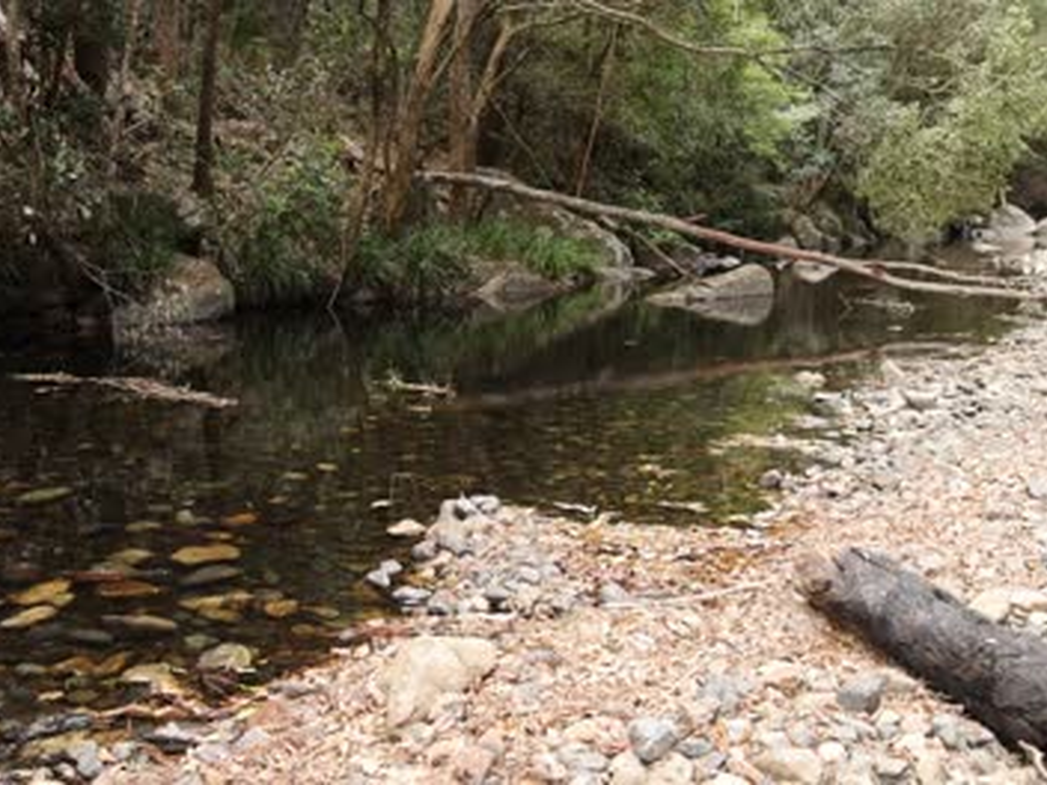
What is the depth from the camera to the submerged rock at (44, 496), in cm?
629.7
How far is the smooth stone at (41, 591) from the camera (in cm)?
482.4
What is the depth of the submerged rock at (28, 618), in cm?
455.7
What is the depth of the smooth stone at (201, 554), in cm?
543.0
